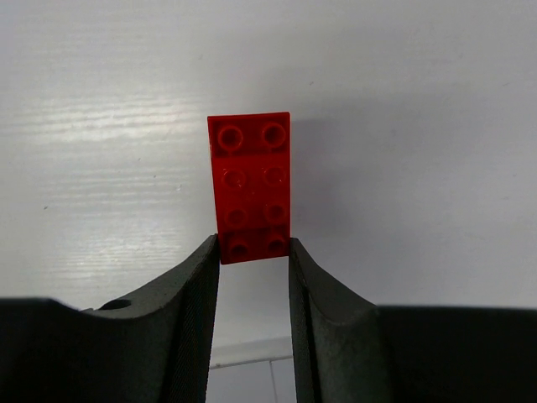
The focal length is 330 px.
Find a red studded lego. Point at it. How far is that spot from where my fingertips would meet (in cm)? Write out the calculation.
Where the fingertips would meet: pixel (254, 242), depth ~ 14.9 cm
Red studded lego: pixel (250, 144), depth ~ 12.7 cm
Ahead = object depth - fingertip depth = 12.7 - 14.9 = -2.2 cm
Right of the fingertips ~ -0.1 cm
Down from the fingertips ~ -4.0 cm
Straight-line distance = sqrt(ahead**2 + right**2 + down**2) = sqrt((-2.2)**2 + (-0.1)**2 + (-4.0)**2) = 4.6 cm
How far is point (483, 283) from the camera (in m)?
0.217
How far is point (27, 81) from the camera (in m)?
0.168
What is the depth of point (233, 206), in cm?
13.3
